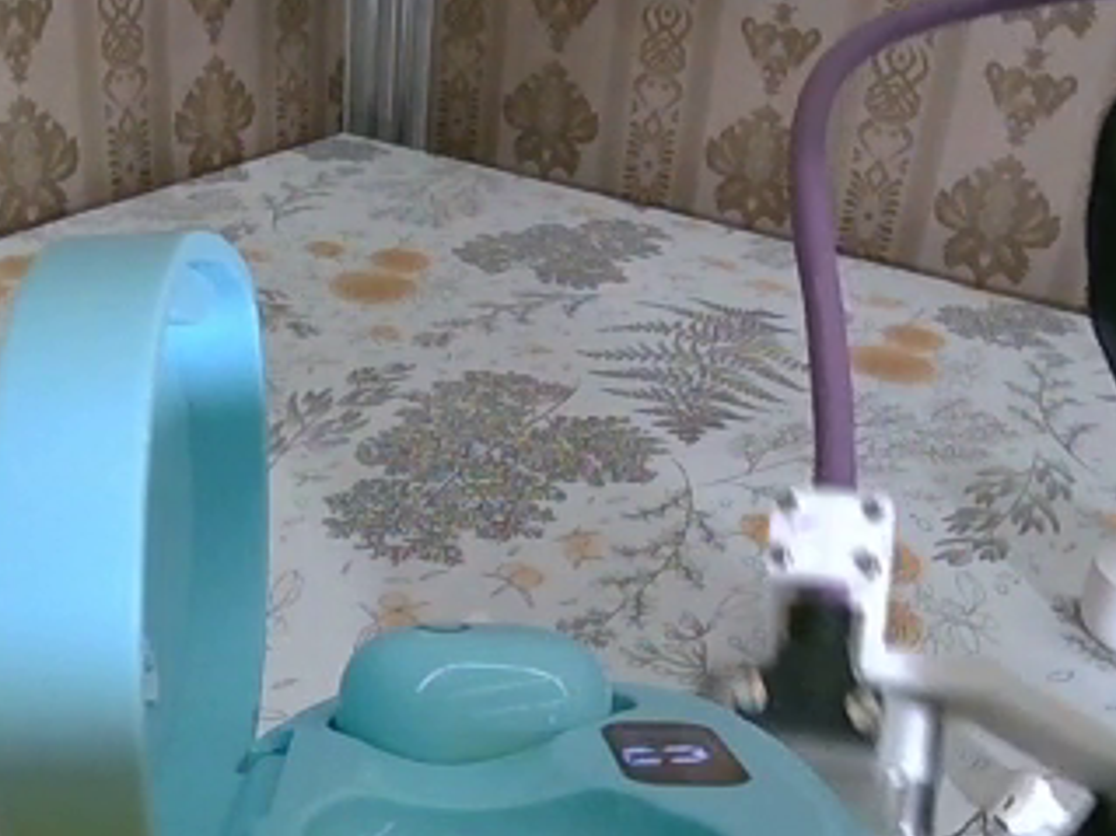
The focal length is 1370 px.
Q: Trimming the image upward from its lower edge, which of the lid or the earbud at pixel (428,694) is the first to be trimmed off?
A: the earbud
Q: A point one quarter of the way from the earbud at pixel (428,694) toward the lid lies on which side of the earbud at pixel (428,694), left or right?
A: left
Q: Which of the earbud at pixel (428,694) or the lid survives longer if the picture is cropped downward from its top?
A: the earbud
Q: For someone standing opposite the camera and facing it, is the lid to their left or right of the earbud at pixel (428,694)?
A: right
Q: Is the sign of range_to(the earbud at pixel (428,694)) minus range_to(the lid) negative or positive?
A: positive
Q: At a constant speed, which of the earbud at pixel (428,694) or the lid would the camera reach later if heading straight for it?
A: the earbud
